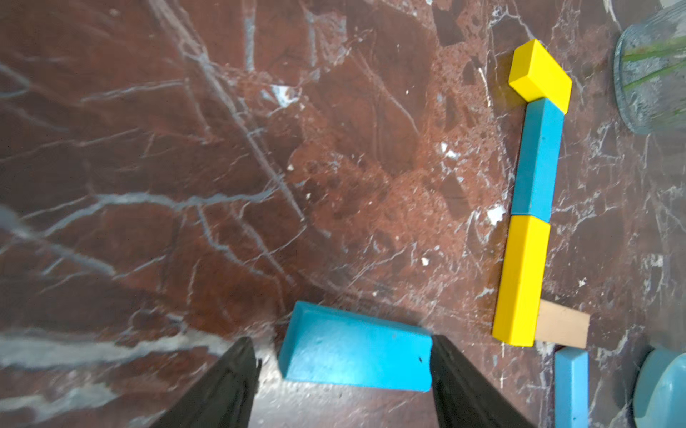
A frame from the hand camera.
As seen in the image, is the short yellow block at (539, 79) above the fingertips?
Yes.
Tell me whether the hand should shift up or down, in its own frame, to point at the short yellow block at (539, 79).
up
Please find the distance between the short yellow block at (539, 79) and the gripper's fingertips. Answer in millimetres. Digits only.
231
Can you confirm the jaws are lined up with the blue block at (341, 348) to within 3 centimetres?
Yes.
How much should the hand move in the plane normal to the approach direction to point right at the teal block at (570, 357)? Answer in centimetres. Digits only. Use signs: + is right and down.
[21.0, 12.1]
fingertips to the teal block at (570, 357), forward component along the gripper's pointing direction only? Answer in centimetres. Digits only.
7.7
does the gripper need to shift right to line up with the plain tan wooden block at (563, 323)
Yes.
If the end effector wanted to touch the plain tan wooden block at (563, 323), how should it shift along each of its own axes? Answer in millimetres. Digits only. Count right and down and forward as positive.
[191, 84, 81]
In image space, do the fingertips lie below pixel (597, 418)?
No.
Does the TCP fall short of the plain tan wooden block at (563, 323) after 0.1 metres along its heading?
No.
